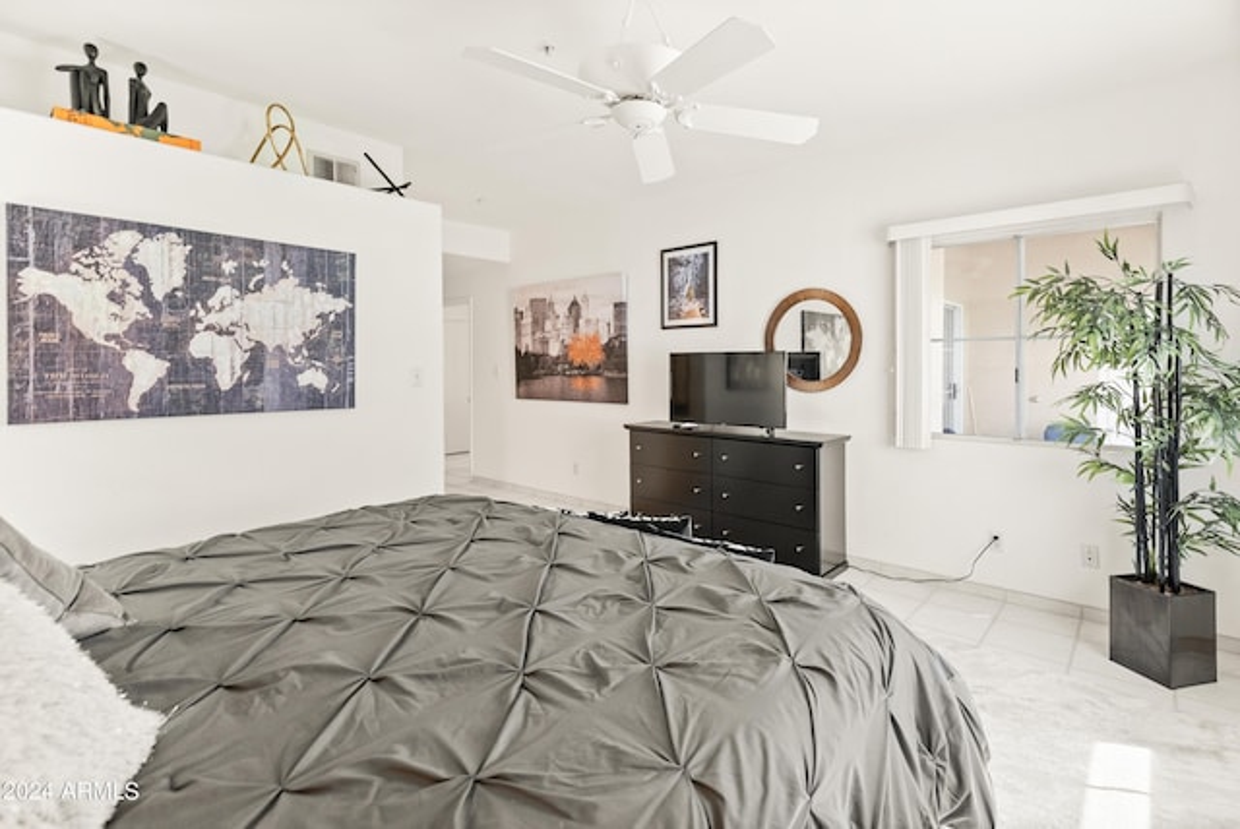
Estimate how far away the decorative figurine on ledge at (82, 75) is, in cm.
280.9
